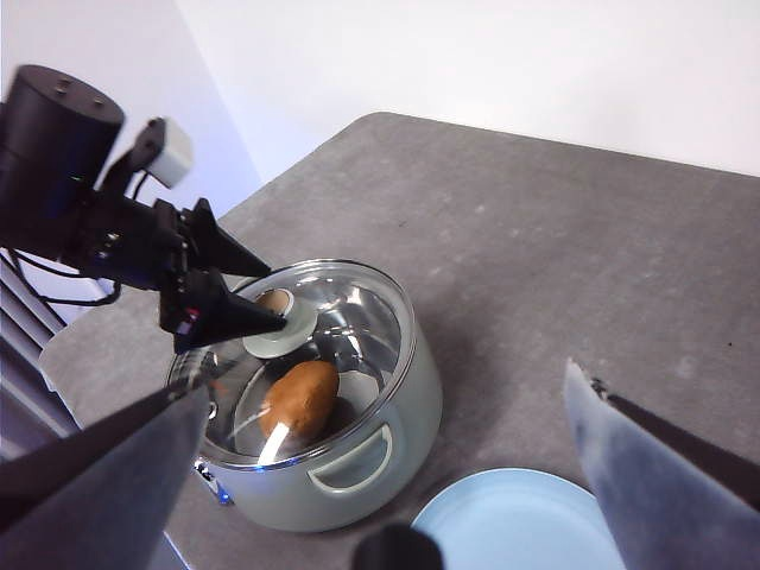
> On the screen, to get to the steamer, which vertical direction does the lid need to take?
[1] down
[2] up
[1] down
> To bring the lid into line with the stationary gripper, toward which side of the picture should it be moved?
[1] left
[2] right
[2] right
> With a reach of 30 in from the fingertips, would the gripper be able to touch the potato without moving the arm?
[1] No
[2] Yes
[2] Yes
> Would a 18 in forward shift leave the gripper's fingertips beyond the steamer?
[1] Yes
[2] No
[1] Yes
> is the robot's hand on the left or right of the steamer in this shot?
[1] left
[2] right
[2] right
